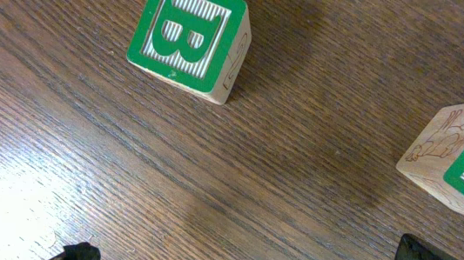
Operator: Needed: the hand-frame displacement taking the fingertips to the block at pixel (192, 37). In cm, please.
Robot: Left by 1.4 cm, up by 6.7 cm, forward by 2.9 cm.
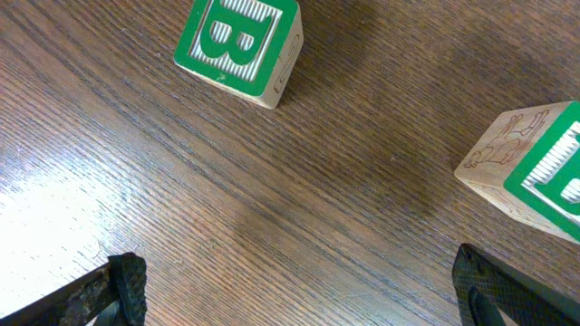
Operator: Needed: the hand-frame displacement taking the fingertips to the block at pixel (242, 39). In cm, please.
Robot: Left by 1.4 cm, up by 6.7 cm, forward by 2.9 cm.
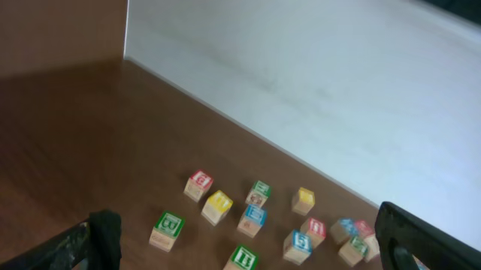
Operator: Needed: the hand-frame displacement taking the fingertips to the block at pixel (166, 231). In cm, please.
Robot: Left by 9.1 cm, down by 16.5 cm, forward by 14.5 cm.
